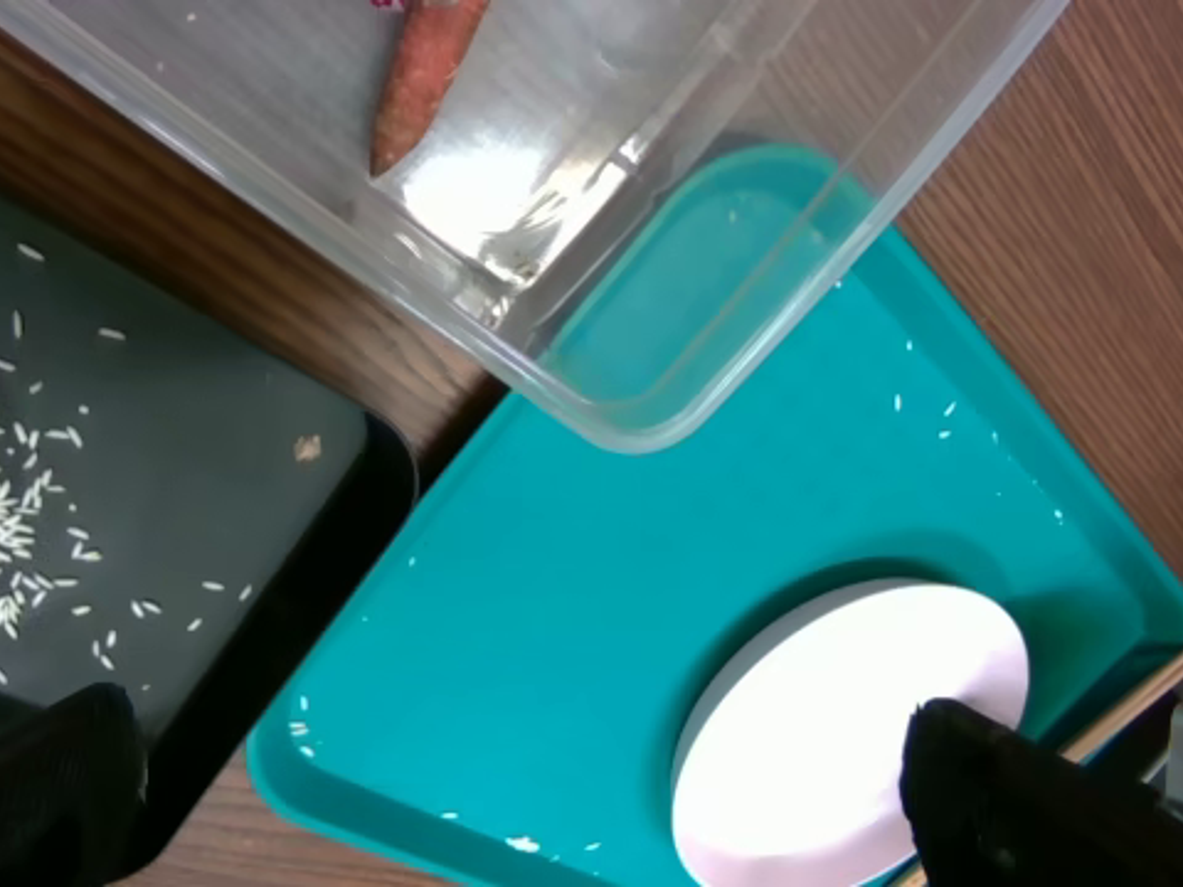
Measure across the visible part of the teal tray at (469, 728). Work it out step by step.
Physical size: about 35.5 cm
Edges: (269, 797), (1066, 443)
Size in the image = sqrt((1066 - 269)^2 + (797 - 443)^2) = 872 px
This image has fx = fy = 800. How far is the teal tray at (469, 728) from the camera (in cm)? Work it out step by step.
Depth = focal length * physical size / size in the image = 800 * 35.5 / 872 = 32.6 cm
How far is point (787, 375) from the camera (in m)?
0.30
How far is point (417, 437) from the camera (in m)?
0.27
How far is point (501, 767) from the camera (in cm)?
33.6
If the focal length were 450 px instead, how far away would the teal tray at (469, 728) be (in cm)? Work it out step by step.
Depth = focal length * physical size / size in the image = 450 * 35.5 / 872 = 18.3 cm
